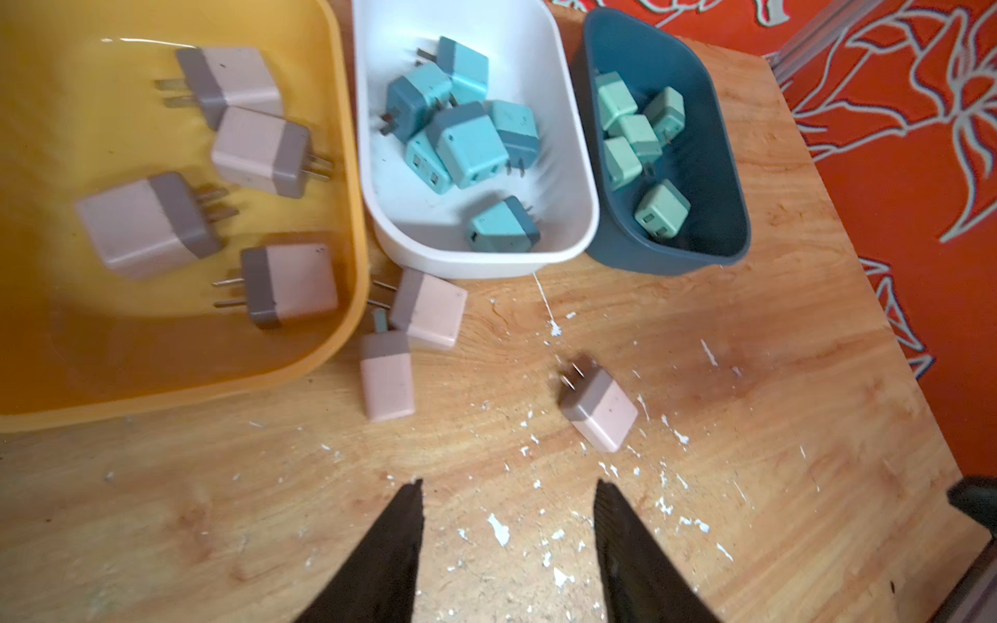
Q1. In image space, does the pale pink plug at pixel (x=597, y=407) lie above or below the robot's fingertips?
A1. above

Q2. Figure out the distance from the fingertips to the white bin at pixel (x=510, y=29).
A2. 36.0 cm

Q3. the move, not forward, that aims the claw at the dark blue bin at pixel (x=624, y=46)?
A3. right by 12.6 cm, then up by 14.5 cm

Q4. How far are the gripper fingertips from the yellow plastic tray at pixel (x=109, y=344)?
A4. 22.6 cm

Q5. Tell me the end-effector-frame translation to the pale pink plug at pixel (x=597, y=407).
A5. right by 6.7 cm, then down by 8.9 cm, then forward by 13.0 cm

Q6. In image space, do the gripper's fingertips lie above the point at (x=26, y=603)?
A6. yes

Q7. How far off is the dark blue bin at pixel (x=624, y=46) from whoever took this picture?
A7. 36.2 cm

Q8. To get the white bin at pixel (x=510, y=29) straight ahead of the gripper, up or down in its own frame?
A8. up

